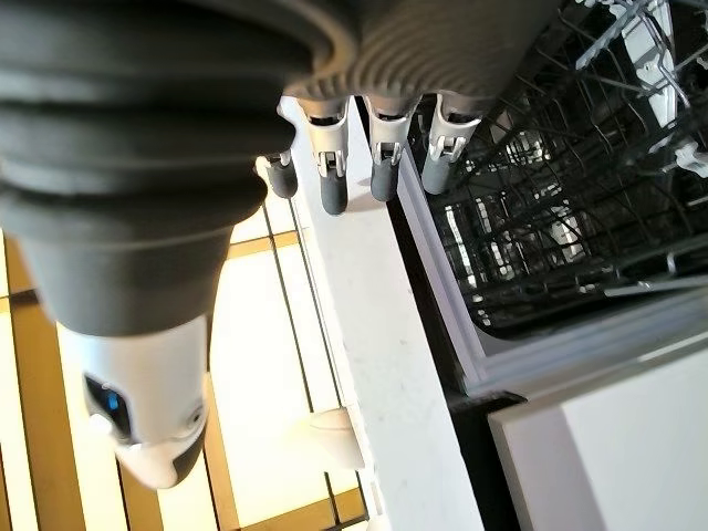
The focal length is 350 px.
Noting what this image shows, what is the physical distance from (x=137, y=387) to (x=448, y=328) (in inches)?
7.23

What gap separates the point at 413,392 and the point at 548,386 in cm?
11.0

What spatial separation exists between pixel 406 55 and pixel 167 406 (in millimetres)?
98

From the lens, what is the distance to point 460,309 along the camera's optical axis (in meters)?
0.227

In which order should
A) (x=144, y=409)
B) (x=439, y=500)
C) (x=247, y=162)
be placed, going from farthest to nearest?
(x=439, y=500), (x=144, y=409), (x=247, y=162)

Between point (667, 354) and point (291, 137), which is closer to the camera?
point (291, 137)

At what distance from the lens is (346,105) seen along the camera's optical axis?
136 millimetres

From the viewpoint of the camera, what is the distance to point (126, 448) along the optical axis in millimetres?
93

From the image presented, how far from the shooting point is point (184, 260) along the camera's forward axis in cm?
6.0

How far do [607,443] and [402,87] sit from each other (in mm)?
265

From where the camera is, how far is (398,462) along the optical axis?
0.581 feet

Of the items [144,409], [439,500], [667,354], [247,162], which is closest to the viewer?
[247,162]

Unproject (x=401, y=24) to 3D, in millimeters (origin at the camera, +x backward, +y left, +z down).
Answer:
(-63, -12, -46)

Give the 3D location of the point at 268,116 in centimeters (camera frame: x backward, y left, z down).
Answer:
(-6.2, 1.2, -2.9)

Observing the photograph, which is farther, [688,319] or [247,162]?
[688,319]

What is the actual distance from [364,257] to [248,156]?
0.462ft

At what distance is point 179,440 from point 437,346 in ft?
0.554

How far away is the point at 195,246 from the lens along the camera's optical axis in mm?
60

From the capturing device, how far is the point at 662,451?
23.3 cm

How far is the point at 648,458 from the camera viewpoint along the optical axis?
231mm

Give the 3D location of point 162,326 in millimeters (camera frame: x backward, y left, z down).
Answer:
(-67, 33, 8)

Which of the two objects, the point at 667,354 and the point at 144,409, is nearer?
the point at 144,409

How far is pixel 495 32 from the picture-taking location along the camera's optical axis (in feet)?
0.227
